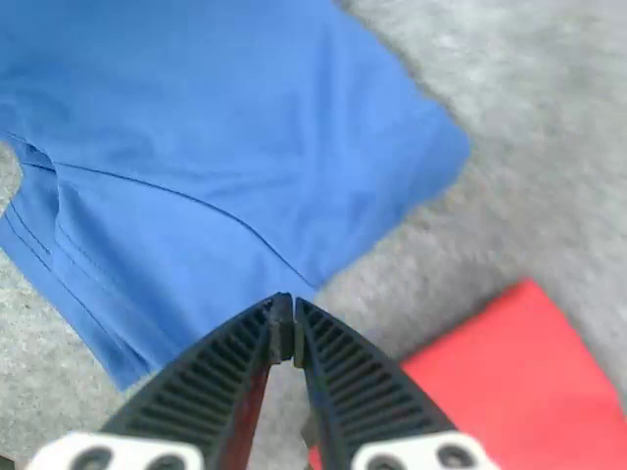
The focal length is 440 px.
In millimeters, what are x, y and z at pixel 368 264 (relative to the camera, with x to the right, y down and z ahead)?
(26, 16, 247)

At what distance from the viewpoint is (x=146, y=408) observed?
83 millimetres

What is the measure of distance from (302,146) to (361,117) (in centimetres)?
3.3

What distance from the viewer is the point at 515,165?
0.241m

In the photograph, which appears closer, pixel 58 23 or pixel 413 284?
pixel 58 23

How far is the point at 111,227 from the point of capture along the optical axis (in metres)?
0.224

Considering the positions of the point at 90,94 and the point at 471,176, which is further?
the point at 471,176

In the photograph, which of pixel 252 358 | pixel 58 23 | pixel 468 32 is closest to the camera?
pixel 252 358

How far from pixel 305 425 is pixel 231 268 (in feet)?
0.364

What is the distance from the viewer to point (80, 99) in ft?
0.665

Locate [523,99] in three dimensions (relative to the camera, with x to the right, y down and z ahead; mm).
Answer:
(104, -71, 230)

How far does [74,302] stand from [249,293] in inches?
3.55

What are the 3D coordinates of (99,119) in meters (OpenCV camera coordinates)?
(-0.104, -0.054, 0.206)

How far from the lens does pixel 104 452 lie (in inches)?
2.77

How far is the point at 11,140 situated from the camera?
20.5cm

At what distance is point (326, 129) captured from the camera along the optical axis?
22.3 centimetres

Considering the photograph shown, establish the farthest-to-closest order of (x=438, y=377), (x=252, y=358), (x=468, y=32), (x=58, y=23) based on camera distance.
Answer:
(x=438, y=377) → (x=468, y=32) → (x=58, y=23) → (x=252, y=358)

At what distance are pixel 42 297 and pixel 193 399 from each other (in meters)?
0.185

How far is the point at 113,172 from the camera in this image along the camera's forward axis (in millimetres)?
213

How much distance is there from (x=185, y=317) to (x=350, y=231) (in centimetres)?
10.2

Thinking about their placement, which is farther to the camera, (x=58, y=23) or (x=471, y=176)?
(x=471, y=176)

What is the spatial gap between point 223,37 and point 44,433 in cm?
23.7

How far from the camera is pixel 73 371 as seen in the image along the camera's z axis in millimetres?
243
